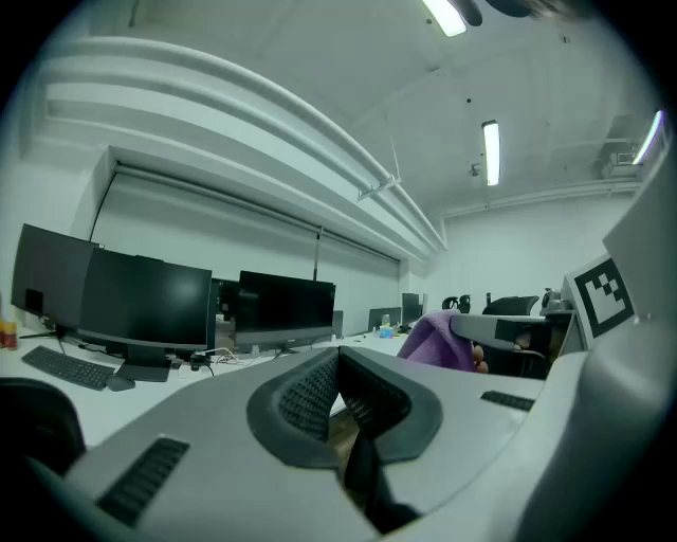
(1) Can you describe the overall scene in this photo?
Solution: A fisheye view shows an office with white desks, dark computer displays, a keyboard and a mouse along the left. White pipes run along the upper wall and bright tube lights hang from the ceiling. A gripper fills the foreground, and a soft piece of fabric is seen beyond it on the right.
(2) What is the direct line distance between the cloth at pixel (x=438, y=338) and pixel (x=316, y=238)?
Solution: It's about 1.55 metres.
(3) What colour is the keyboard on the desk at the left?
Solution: Black
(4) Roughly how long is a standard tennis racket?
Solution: About 69 cm (27 inches)
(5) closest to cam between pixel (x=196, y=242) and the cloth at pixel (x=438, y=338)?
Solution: Looks like the cloth at pixel (x=438, y=338).
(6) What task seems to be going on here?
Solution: Someone seems to be handling a purple cloth with a gripper, perhaps to fold or move it.
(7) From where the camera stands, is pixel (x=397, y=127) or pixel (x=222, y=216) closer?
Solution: Pixel (x=222, y=216) is nearer.
